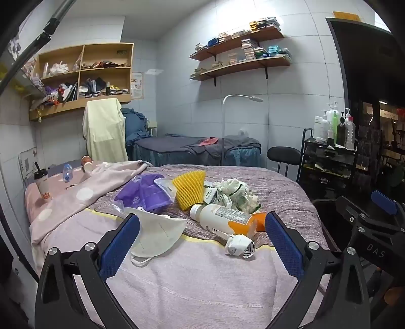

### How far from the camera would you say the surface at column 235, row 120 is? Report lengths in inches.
approx. 63.2 in

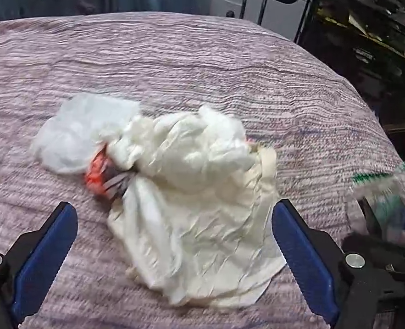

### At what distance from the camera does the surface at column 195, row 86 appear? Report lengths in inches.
approx. 10.0 in

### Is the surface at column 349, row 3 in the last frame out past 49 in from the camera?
no

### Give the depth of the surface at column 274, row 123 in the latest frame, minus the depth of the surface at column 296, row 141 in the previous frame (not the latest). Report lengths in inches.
-36.4 in

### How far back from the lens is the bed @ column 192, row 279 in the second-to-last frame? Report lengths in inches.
approx. 6.9 in

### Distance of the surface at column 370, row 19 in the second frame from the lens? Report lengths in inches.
approx. 20.7 in

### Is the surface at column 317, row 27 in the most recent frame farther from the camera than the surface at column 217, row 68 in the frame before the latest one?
no

